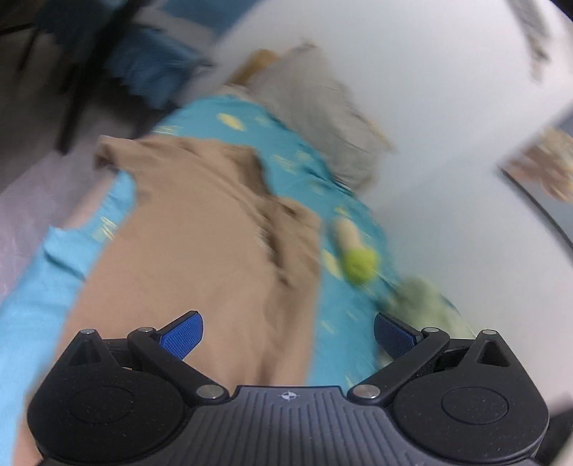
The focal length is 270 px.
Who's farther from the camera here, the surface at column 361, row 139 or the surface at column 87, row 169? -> the surface at column 361, row 139
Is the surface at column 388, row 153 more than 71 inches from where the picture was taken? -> no
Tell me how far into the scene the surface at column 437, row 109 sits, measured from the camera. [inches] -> 44.5 inches
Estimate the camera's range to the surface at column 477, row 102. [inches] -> 41.8 inches
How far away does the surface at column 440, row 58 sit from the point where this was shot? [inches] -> 36.9 inches
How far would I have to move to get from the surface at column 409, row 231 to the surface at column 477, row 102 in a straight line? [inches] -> 35.2 inches
